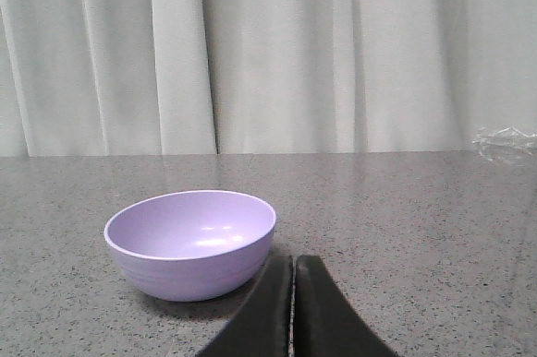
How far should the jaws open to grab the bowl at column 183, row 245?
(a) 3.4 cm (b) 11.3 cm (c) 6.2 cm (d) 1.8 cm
(b) 11.3 cm
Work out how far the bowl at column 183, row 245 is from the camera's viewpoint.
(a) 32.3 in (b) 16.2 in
(b) 16.2 in
